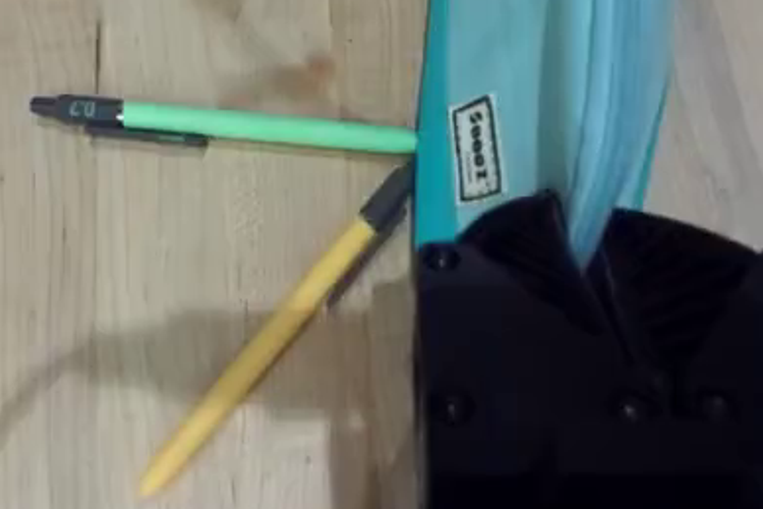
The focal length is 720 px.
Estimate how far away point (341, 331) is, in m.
0.25
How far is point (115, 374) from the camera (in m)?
0.24
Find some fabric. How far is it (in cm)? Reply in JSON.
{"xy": [545, 79], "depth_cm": 20.7}
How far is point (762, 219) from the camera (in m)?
0.27
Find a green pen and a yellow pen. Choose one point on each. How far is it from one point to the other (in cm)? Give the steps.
Green pen: pixel (113, 116), depth ≈ 26.1 cm
Yellow pen: pixel (374, 223), depth ≈ 25.6 cm
Difference across the image ≈ 10.3 cm
Depth difference = 26.1 - 25.6 = 0.5 cm
Distance = √(difference across the image² + depth difference²) = √(10.3² + 0.5²) = 10.3 cm
